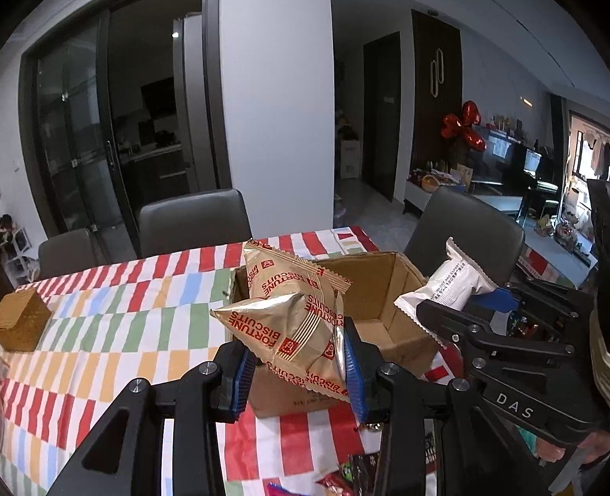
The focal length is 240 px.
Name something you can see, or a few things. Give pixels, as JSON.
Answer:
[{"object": "small brown box", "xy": [18, 325]}]

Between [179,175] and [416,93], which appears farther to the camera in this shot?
[179,175]

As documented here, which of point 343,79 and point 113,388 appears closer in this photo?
point 113,388

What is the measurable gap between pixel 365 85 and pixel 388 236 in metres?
2.227

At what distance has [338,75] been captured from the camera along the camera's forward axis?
3.289 meters

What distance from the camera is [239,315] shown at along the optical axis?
0.086 meters

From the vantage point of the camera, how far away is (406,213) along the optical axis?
8.424 ft

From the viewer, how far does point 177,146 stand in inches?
107.17

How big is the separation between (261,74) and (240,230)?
0.881 meters

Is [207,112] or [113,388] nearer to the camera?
[113,388]

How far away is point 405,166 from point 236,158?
75.12 inches

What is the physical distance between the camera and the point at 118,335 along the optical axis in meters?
0.364

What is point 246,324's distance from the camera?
0.086m

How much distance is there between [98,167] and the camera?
1099mm

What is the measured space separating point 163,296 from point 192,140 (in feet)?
3.960

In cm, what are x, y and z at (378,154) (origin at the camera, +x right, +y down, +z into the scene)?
(99.1, -126.9, 300.5)

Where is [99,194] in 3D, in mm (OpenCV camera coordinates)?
(-1389, -394, 1191)

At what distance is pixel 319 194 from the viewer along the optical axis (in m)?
1.462
